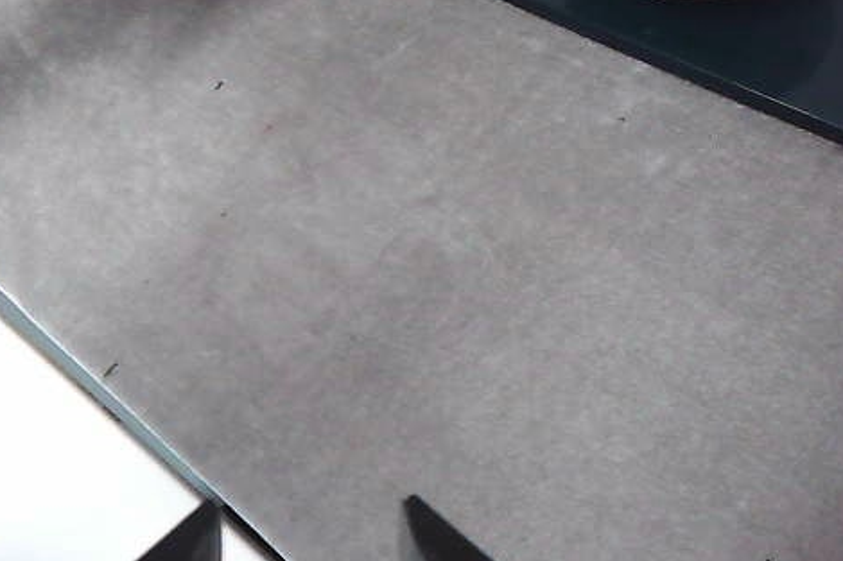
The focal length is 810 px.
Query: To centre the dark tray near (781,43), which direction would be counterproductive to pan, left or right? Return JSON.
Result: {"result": "left"}
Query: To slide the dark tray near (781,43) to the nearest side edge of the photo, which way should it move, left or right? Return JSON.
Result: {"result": "right"}
